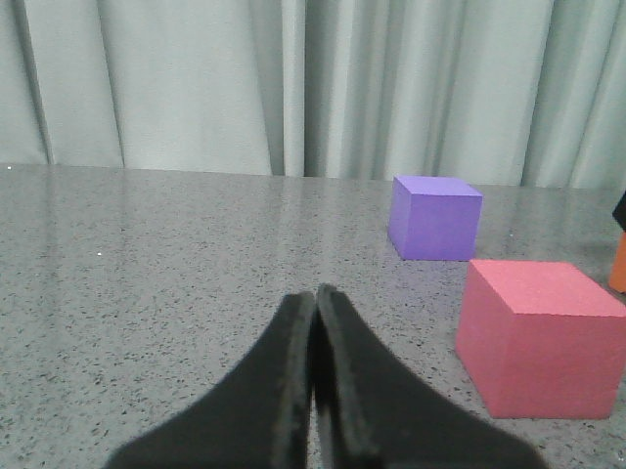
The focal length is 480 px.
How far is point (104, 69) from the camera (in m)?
0.605
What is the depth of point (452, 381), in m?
0.260
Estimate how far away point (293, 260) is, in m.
0.398
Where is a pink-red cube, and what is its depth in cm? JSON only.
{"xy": [540, 337], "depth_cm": 22.3}
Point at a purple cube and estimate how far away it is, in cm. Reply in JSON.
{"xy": [434, 216], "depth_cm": 40.1}
